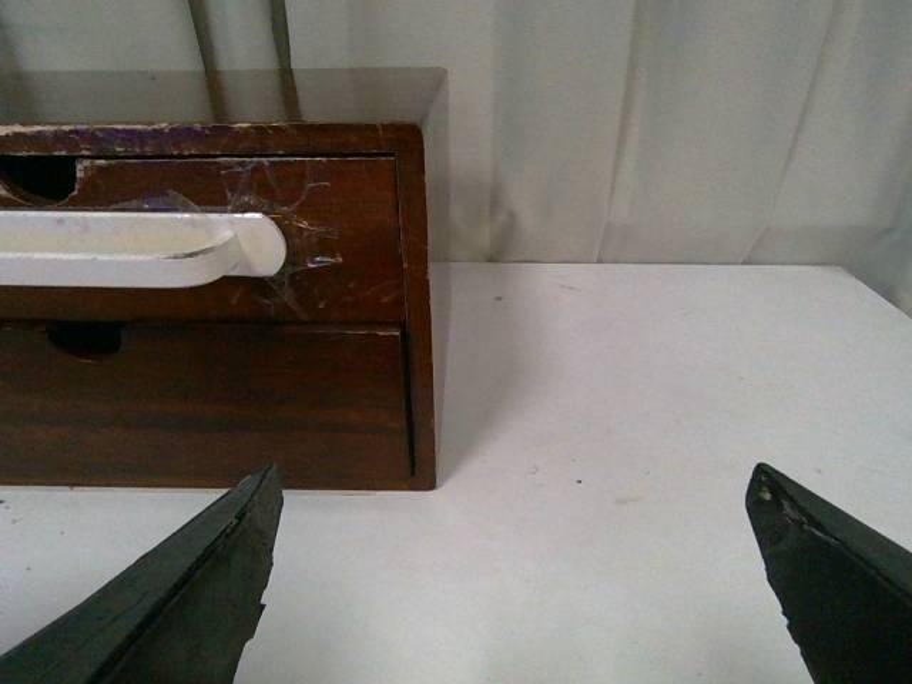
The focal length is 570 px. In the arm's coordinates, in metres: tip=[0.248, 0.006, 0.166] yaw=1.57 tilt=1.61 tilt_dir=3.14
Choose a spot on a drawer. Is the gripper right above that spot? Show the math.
Drawer: pixel (355, 214)
Where the gripper would land: below the image
Offset right in the image ≈ -0.054 m
Offset up in the image ≈ 0.175 m
Image right, in the arm's axes = (cos(yaw), sin(yaw)) = (cos(1.57), sin(1.57)) = (0.001, 1.000)
Image up, in the arm's axes = (-sin(yaw), cos(yaw)) = (-1.000, 0.001)
Move = offset right × image right + offset up × image up = -0.054 × (0.001, 1.000) + 0.175 × (-1.000, 0.001) = (-0.175, -0.054) m
Target = tip + move = (0.248, 0.006) + (-0.175, -0.054) = (0.073, -0.048) m
Distance to move = √((-0.175)² + (-0.054)²) = 0.183 m
Lined up (within 0.02 m)? 0.183 ≥ 0.02, so no
